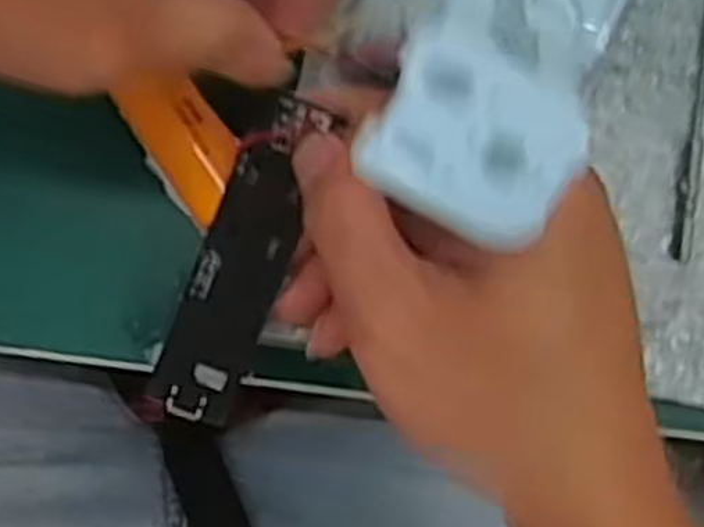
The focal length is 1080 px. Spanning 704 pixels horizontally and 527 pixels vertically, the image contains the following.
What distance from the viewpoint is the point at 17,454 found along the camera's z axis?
18.10 inches

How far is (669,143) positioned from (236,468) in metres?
0.260

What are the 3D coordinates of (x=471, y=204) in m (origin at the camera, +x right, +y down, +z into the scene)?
(0.019, -0.009, 0.178)

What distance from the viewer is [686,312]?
31.5cm

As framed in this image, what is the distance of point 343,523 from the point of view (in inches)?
18.42

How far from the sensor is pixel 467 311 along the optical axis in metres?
0.242

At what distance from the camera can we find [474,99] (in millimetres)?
171

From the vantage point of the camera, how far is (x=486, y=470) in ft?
0.800

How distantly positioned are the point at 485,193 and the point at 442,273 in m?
0.069

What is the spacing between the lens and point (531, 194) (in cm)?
17.5

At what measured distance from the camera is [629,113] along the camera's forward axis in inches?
12.56

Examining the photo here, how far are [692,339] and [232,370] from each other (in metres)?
0.132

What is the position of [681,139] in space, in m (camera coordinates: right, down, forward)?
(0.096, -0.036, 0.320)

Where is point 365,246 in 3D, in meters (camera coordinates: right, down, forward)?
(0.003, -0.004, 0.248)

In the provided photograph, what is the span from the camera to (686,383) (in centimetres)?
31.4
